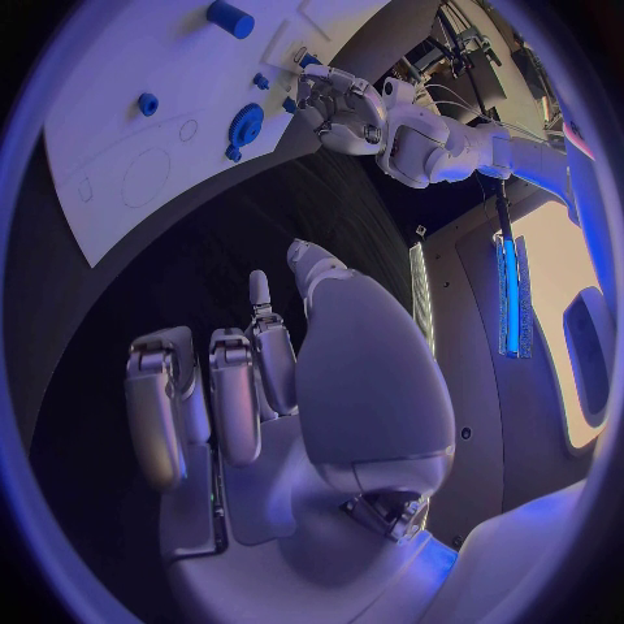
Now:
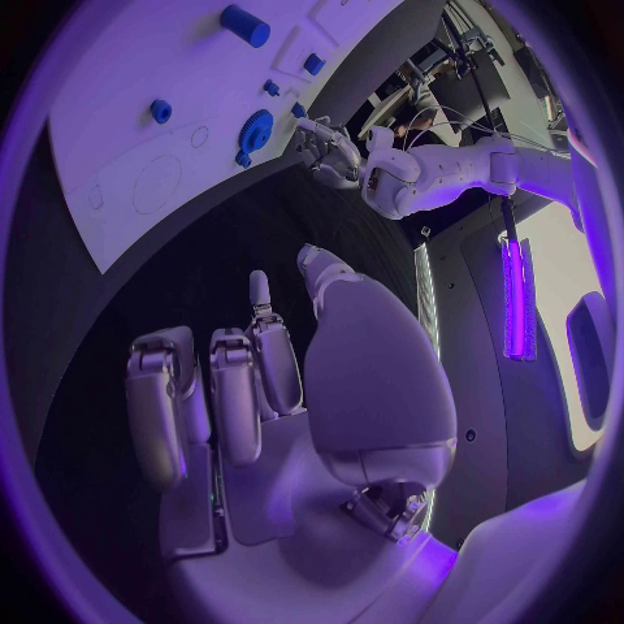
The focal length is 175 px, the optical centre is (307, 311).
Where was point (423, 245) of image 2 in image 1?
[418, 243]
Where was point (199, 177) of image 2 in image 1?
[189, 171]
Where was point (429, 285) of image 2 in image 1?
[424, 281]
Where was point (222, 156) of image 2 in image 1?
[212, 150]
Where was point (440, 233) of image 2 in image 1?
[434, 232]
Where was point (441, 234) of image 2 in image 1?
[436, 233]
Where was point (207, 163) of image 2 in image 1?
[196, 156]
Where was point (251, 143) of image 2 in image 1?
[241, 137]
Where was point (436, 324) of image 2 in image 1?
[430, 320]
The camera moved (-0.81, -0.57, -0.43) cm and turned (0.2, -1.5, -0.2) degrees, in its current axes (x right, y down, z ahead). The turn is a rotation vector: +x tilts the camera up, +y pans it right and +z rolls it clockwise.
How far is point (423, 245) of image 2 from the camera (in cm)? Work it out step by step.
Same point in image 1: (418, 243)
Lens distortion: too large to triangulate
Estimated depth ≈ 238.0 cm
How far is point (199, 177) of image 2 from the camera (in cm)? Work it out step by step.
Same point in image 1: (189, 171)
Lens distortion: too large to triangulate
Estimated depth ≈ 18.4 cm
